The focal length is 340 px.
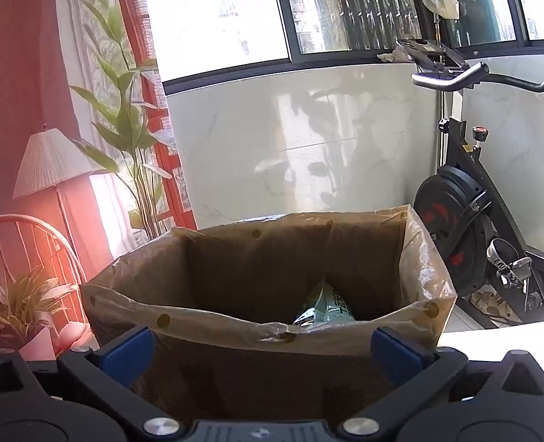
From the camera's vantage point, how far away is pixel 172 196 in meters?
1.032

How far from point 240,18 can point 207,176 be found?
2.315 feet

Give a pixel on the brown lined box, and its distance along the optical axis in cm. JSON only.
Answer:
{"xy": [217, 323], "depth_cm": 20.5}

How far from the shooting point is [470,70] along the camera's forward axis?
0.646 meters

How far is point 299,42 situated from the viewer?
133.2cm

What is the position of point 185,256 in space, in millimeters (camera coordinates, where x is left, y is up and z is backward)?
(113, -46, -435)

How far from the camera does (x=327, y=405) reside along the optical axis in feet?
0.685

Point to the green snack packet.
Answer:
(324, 305)

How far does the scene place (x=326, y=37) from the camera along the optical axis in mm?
1361

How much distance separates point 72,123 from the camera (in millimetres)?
661

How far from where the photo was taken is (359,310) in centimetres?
36.8

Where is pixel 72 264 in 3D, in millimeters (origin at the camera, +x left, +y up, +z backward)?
(437, -90, -649)

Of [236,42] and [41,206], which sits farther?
[236,42]

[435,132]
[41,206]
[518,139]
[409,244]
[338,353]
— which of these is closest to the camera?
[338,353]

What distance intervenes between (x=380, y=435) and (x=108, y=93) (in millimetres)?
942

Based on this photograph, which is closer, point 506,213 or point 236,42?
point 506,213

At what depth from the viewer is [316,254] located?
15.03 inches

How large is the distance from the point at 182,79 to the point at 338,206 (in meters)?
0.840

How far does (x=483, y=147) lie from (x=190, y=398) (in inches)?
55.07
